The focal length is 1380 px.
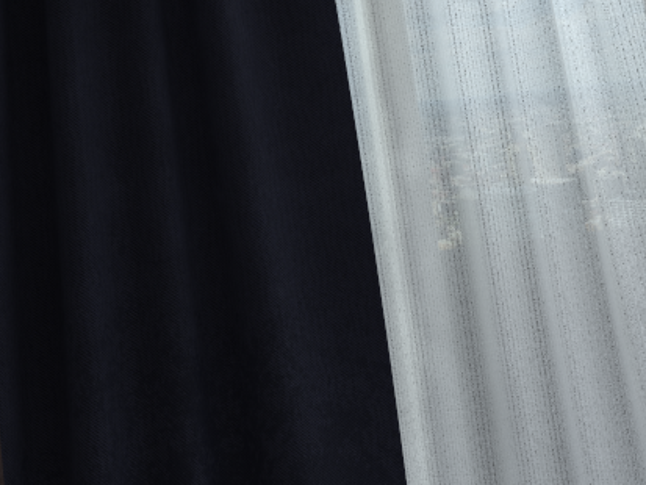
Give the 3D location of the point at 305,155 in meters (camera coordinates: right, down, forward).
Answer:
(-0.03, -0.15, 2.44)

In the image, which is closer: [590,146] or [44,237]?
[44,237]

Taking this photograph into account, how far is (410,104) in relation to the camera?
2.53m

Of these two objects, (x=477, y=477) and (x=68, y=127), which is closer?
(x=68, y=127)

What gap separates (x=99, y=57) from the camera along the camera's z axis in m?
2.38

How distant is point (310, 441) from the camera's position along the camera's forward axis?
7.78 feet

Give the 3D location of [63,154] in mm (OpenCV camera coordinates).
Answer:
(-437, -148, 2311)

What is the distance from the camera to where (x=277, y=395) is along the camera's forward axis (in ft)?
7.74

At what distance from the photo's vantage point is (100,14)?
239 cm

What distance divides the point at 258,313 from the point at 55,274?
0.36 metres

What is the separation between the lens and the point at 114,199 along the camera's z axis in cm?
237

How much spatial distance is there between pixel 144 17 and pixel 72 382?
2.06 feet

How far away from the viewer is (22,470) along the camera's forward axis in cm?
233

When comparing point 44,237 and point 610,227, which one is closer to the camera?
point 44,237

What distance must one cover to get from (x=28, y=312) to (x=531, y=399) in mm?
898

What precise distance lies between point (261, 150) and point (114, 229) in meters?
0.29

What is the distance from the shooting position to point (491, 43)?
100 inches

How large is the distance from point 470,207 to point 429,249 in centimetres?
11

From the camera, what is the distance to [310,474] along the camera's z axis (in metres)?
2.36

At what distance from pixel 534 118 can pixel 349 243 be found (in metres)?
0.44

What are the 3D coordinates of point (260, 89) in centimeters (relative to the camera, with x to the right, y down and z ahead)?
(-11, -27, 242)
